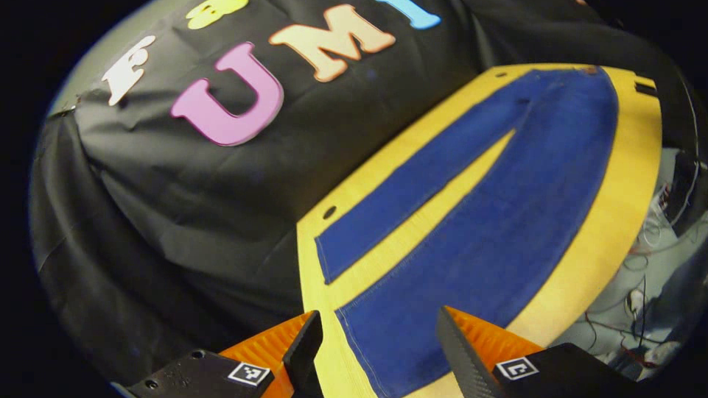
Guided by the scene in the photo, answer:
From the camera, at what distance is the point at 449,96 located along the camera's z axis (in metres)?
0.852

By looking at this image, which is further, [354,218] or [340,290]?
[354,218]

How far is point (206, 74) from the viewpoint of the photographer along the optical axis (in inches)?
21.78

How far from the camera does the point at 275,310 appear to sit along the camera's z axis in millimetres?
785

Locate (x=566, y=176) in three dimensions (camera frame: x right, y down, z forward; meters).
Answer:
(0.282, -0.044, 0.220)

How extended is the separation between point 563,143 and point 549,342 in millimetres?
337

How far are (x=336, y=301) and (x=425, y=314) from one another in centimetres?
17.1

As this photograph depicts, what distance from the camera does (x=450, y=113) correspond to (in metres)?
0.677

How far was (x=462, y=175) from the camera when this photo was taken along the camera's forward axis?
0.391m

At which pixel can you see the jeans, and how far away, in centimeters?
[493,206], 28.2 centimeters

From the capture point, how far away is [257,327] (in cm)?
66.5

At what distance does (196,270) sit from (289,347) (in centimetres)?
92.8

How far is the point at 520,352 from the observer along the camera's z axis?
0.059m

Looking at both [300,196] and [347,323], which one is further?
[300,196]

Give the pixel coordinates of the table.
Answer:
(611, 198)

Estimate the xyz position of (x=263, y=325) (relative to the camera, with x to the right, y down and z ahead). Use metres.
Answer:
(-0.340, 0.504, 0.690)

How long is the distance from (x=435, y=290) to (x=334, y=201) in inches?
20.23

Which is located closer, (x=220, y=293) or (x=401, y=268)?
(x=401, y=268)

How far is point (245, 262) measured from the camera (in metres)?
0.823
